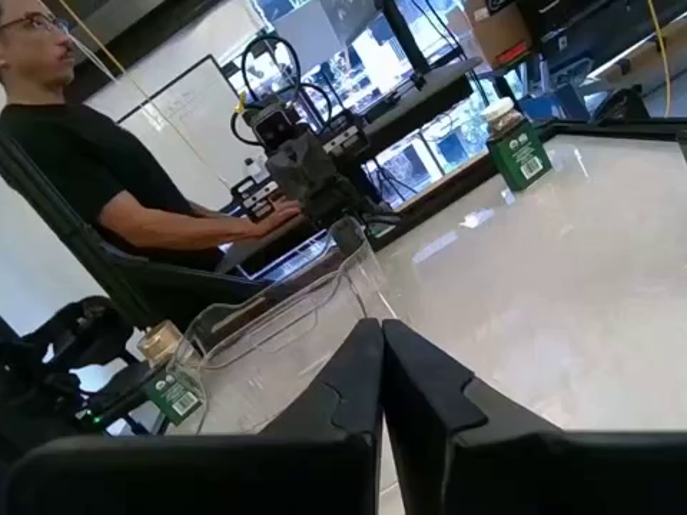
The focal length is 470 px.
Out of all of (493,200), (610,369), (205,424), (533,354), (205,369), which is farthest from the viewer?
(205,369)

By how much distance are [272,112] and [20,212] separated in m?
2.075

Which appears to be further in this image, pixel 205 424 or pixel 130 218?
pixel 130 218

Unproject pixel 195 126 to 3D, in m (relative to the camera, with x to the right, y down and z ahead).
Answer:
(-0.722, -0.638, 2.246)

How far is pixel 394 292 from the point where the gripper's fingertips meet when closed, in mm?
482

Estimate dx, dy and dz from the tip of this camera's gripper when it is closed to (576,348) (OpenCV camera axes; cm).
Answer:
(15.9, 4.7, 22.6)

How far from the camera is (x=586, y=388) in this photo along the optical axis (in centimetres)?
30.2

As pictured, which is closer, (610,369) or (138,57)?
(610,369)

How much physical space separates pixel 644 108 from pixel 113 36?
2465mm

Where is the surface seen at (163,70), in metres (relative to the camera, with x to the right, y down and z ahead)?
(-0.930, -0.967, 2.378)

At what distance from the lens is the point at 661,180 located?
0.448 m

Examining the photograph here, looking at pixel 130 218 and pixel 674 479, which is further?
pixel 130 218

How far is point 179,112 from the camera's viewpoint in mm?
2226

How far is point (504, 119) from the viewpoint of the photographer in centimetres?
64.3

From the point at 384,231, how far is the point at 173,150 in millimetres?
1812

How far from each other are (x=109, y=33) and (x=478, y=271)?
8.225 feet

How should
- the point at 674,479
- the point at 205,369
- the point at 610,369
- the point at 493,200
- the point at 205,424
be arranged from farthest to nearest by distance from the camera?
the point at 205,369
the point at 493,200
the point at 205,424
the point at 610,369
the point at 674,479

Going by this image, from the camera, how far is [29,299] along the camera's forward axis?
2.175 m

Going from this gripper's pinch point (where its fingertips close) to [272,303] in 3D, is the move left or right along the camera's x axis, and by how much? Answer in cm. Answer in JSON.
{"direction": "left", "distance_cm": 13.0}

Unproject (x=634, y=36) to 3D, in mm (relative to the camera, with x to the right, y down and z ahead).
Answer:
(1388, -1055, 2213)

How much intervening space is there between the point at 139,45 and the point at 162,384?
2262 millimetres

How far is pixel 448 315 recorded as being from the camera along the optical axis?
1.537ft

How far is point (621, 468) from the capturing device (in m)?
0.035

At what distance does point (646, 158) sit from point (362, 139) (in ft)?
1.053

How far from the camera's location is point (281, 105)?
0.580m

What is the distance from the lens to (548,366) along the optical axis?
0.336m

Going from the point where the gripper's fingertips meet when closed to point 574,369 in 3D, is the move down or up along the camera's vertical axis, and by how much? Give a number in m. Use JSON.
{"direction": "down", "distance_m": 0.059}
